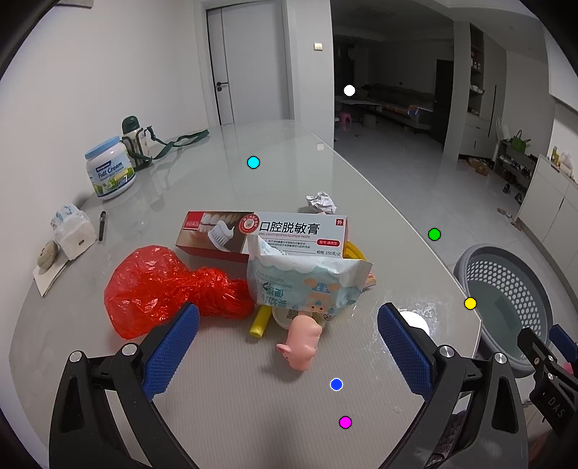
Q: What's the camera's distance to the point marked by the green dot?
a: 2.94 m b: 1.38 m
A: b
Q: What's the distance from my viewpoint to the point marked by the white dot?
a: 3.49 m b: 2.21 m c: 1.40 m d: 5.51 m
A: d
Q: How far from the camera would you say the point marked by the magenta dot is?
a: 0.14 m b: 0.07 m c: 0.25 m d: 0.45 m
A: a
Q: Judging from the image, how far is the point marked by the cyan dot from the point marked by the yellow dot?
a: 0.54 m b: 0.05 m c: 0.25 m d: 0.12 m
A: a
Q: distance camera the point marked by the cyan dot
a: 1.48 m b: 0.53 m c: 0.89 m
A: b
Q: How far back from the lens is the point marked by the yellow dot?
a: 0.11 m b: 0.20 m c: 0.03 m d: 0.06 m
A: b
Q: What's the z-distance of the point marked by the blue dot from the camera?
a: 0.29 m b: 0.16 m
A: b
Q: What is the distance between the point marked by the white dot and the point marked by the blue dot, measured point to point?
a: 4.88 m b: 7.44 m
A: b
